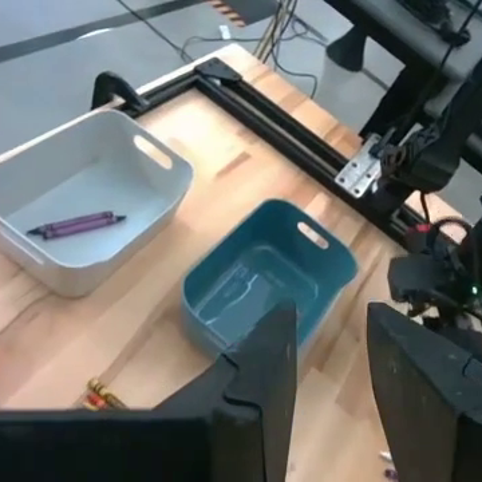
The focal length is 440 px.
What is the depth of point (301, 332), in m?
0.51
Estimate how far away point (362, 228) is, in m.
0.69
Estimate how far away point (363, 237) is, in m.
0.69
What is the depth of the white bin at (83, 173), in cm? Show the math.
Physical span ≈ 20.3 cm
Opposite edges: (8, 255), (147, 134)
Span in pixels = √((147 - 8)² + (255 - 134)²) = 184 px
Distance from the camera = focal length × physical span / span in pixels = 440 × 20.3 / 184 = 48.5 cm
